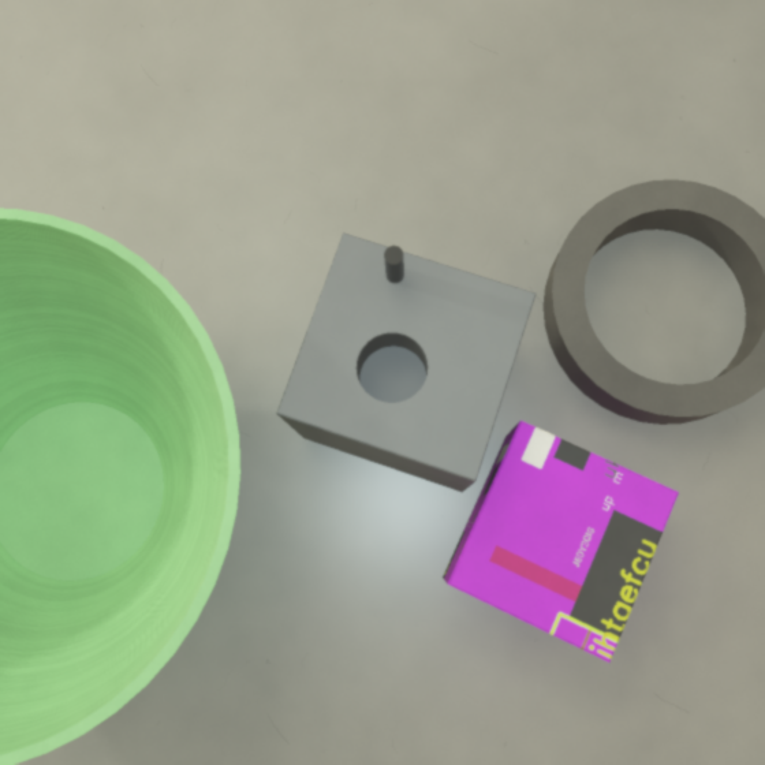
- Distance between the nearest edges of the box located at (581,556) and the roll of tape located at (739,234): 2.9 centimeters
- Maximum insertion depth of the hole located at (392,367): 2.2 centimeters
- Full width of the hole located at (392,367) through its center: 2.5 centimeters
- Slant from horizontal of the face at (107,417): 0 degrees
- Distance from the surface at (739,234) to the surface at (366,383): 17.2 centimeters
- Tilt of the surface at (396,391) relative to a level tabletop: 0 degrees
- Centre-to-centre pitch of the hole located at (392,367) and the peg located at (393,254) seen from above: 3.4 centimeters
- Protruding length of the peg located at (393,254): 2.1 centimeters
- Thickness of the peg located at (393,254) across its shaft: 0.7 centimeters
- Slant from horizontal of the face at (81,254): 73 degrees
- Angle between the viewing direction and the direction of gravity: 11 degrees
